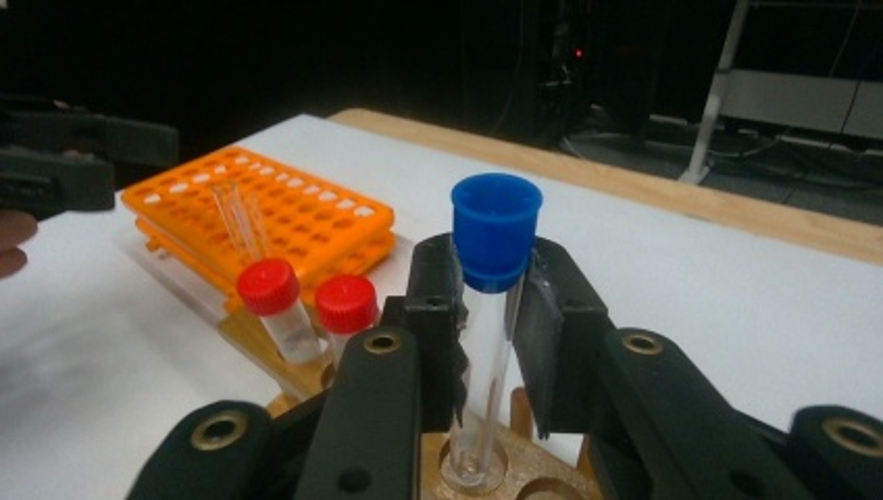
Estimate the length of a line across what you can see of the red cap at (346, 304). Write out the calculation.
Actual size: about 2.0 cm
Edge pixels: (346, 276), (346, 332)
Size in pixels = 332 - 276 = 56 px
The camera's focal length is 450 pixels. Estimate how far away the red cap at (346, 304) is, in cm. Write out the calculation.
Depth = focal length * actual size / size in pixels = 450 * 2.0 / 56 = 16.1 cm
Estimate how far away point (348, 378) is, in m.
0.06
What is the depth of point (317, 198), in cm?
37.7
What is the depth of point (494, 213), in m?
0.07
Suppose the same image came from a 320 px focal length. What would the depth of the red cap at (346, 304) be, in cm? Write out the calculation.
Depth = focal length * actual size / size in pixels = 320 * 2.0 / 56 = 11.4 cm
